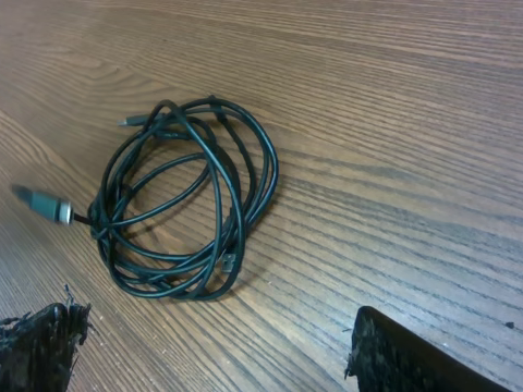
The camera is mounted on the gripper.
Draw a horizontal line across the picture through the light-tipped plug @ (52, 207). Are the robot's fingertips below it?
yes
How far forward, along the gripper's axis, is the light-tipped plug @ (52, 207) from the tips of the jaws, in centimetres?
23.1
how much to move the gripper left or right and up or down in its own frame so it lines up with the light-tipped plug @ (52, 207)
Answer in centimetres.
left: 16.1, down: 8.1
